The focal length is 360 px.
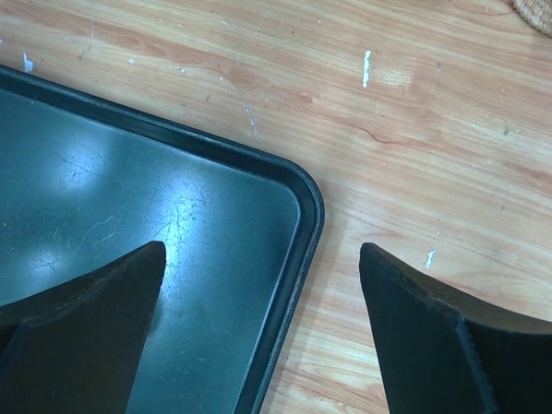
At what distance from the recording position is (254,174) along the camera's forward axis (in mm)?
258

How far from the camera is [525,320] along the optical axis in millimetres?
74

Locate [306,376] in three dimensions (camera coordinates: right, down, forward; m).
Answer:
(0.022, 0.123, 0.260)

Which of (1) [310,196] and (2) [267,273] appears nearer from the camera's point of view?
(1) [310,196]

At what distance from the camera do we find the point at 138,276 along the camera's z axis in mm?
122

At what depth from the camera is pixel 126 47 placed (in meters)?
0.264

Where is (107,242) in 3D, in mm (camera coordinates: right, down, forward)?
(-125, 26, 266)

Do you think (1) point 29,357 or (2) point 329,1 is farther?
(2) point 329,1

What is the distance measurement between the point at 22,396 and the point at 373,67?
0.848 feet

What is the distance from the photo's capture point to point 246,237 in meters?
0.260

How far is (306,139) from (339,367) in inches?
6.54

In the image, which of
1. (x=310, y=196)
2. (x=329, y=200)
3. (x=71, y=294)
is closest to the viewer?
(x=71, y=294)

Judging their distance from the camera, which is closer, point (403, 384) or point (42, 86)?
point (403, 384)

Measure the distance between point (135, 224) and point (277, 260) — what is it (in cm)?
10.8

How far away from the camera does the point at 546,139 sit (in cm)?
24.8

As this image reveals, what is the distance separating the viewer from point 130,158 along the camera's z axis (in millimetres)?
264

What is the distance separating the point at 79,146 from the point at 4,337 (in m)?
0.236

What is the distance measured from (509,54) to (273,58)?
0.543 feet

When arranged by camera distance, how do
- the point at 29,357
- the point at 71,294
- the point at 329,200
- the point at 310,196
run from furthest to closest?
the point at 329,200, the point at 310,196, the point at 71,294, the point at 29,357

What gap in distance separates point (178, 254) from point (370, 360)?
0.159 meters

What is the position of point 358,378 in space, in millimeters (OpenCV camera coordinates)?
(60, 124, 258)

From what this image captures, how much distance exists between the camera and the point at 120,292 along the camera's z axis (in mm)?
108

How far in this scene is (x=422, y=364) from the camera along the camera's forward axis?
0.088m
